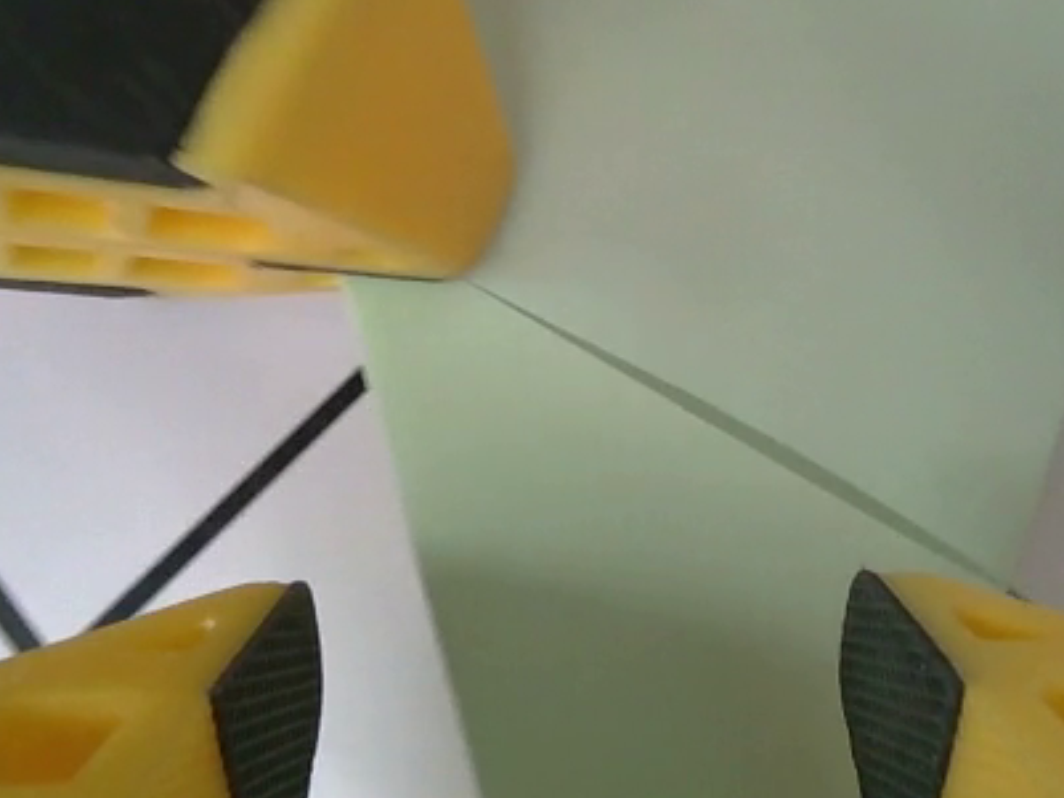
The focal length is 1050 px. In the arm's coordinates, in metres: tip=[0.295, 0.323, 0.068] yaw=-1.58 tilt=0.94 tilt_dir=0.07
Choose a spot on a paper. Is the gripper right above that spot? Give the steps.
Paper: pixel (662, 722)
Spot straight below the gripper: (616, 676)
Offset right in the image ≈ 0.005 m
Offset up in the image ≈ -0.005 m
Image right, in the arm's axes = (cos(yaw), sin(yaw)) = (cos(-1.58), sin(-1.58)) = (-0.009, -1.000)
Image up, in the arm's axes = (-sin(yaw), cos(yaw)) = (1.000, -0.009)
Move = offset right × image right + offset up × image up = 0.005 × (-0.009, -1.000) + (-0.005) × (1.000, -0.009) = (-0.005, -0.005) m
New position = tip + move = (0.295, 0.323) + (-0.005, -0.005) = (0.290, 0.318) m
Length of the move = √((-0.005)² + (-0.005)²) = 0.007 m
Lined up (within 0.02 m)? 0.007 < 0.02, so yes
